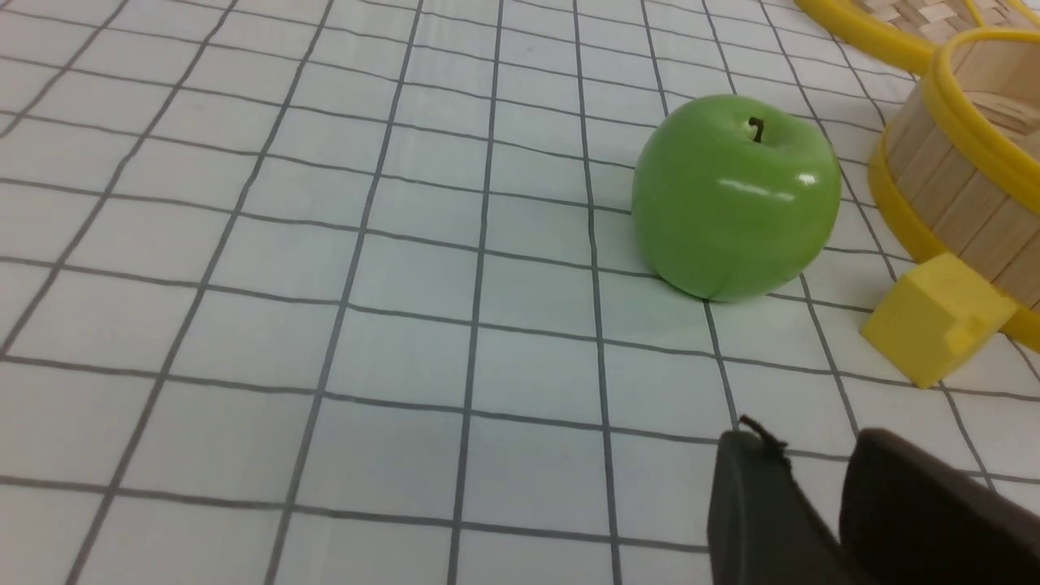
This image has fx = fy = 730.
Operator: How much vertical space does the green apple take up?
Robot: 6.9 centimetres
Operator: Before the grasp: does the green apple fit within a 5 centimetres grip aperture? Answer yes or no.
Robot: no
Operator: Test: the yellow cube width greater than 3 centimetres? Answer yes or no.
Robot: yes
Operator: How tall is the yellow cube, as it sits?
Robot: 3.5 centimetres
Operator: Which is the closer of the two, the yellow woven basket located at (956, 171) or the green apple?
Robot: the green apple
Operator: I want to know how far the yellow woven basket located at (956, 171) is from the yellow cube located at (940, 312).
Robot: 9.2 centimetres
